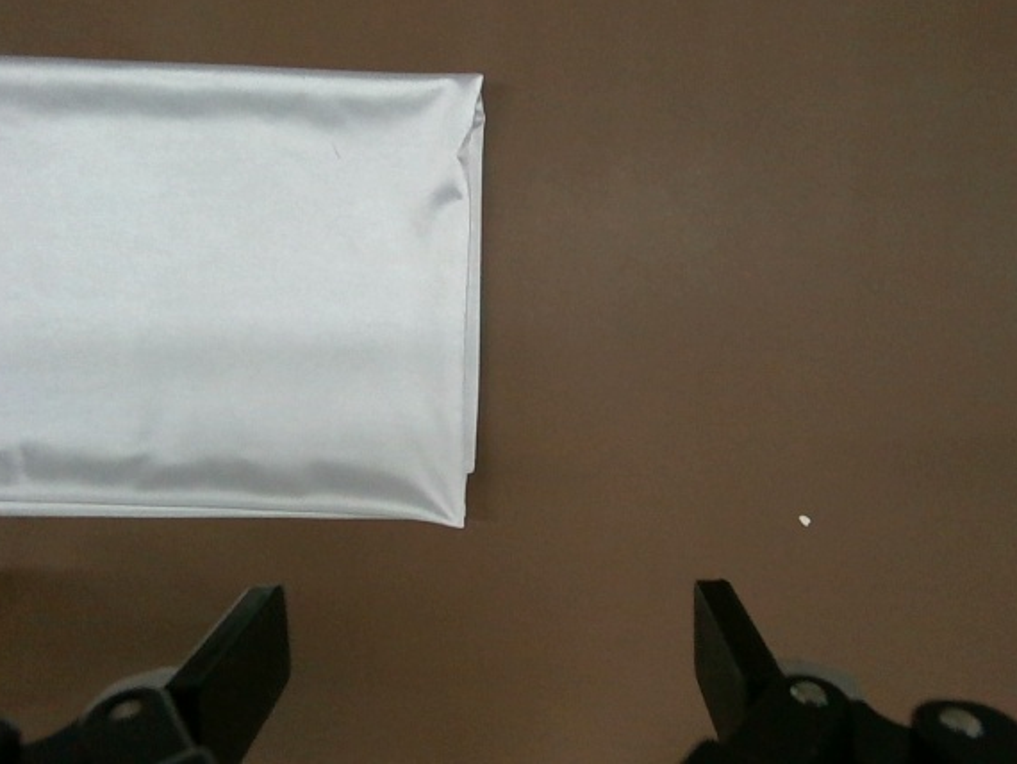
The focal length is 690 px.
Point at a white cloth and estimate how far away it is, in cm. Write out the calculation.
Pixel: (222, 259)
Edge pixels: (213, 515), (223, 69)
Span in pixels = √((223 - 213)² + (515 - 69)²) = 446 px
Physical span ≈ 34.6 cm
Depth = focal length · physical span / span in pixels = 690 · 34.6 / 446 = 53.5 cm
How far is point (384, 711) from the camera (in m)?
0.57
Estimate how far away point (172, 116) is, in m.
0.52
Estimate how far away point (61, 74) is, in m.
0.52
